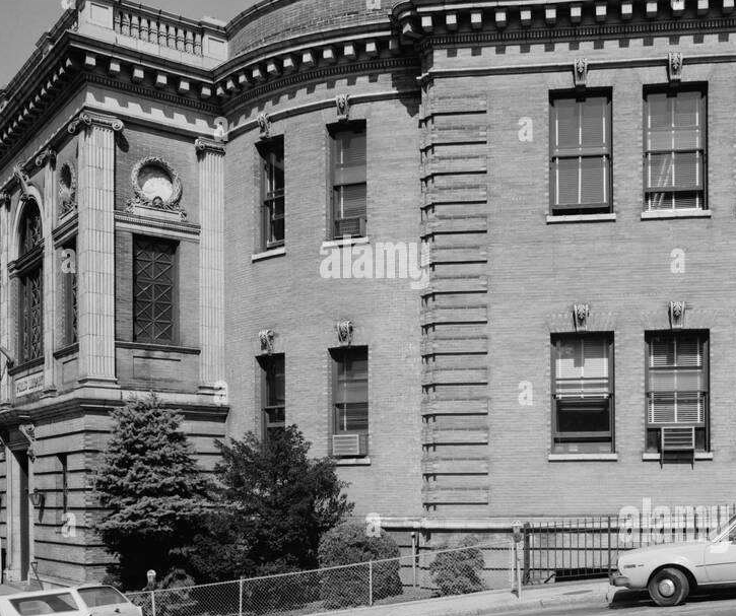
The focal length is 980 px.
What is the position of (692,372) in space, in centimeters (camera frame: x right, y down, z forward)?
(691, 138, 2089)

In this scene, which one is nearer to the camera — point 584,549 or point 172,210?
point 584,549

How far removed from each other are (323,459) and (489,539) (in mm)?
4288

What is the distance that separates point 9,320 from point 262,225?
10810 mm

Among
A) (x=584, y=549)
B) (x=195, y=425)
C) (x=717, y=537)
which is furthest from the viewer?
(x=195, y=425)

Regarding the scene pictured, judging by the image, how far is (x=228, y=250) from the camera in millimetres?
26434

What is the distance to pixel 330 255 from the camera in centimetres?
2373

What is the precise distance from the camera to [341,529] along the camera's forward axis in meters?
21.6

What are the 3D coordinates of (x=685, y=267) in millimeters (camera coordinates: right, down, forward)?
(6745, -863, 20848)

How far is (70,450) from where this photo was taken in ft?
79.9

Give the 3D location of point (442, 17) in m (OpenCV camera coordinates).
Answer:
(1.63, -6.42, 21.73)

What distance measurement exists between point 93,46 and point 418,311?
34.1 feet

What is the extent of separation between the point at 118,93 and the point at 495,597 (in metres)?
15.5

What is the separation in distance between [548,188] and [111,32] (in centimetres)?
1177

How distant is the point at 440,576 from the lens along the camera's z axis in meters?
19.6

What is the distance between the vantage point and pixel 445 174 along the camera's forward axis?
21853mm

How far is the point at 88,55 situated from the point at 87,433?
929cm

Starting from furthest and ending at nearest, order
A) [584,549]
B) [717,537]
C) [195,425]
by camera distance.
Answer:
[195,425], [584,549], [717,537]

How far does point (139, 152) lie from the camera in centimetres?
2550

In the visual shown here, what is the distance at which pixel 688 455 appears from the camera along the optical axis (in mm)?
20499

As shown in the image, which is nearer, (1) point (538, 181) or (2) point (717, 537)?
(2) point (717, 537)

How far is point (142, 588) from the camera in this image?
2256 centimetres

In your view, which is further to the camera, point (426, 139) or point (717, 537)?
point (426, 139)
